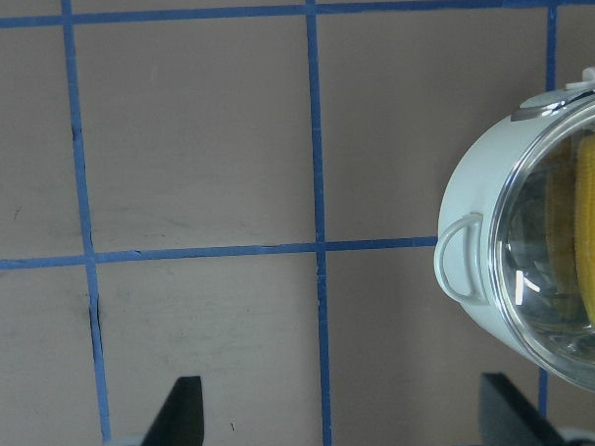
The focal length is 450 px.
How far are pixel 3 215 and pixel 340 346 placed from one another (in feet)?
1.23

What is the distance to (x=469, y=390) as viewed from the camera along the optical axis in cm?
49.4

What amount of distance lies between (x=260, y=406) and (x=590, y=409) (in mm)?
366

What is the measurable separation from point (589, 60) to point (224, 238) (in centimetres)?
41.6

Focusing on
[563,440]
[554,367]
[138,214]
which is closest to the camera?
[563,440]

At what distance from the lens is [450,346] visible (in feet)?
1.60

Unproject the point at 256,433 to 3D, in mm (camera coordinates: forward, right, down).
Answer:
(496, -45, 230)

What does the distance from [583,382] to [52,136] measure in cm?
53.3

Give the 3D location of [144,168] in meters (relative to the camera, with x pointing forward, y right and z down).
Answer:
(0.461, -0.155, -0.056)

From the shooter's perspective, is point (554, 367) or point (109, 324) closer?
point (554, 367)

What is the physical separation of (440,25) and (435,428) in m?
0.43

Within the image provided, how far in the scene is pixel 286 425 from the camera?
1.624 ft

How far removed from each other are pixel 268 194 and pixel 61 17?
266 millimetres

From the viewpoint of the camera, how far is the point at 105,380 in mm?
486

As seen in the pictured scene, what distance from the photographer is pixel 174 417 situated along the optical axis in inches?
4.73

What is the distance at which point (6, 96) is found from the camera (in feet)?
1.48

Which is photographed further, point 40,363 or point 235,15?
point 40,363

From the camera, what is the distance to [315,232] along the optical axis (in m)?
0.47

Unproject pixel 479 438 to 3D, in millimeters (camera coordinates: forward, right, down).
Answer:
(500, 202, 239)

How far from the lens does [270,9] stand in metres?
0.45

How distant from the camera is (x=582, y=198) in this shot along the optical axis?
397 mm

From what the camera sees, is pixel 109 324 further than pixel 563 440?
Yes

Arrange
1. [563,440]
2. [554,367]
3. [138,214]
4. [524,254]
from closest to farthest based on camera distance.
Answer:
1. [563,440]
2. [554,367]
3. [524,254]
4. [138,214]
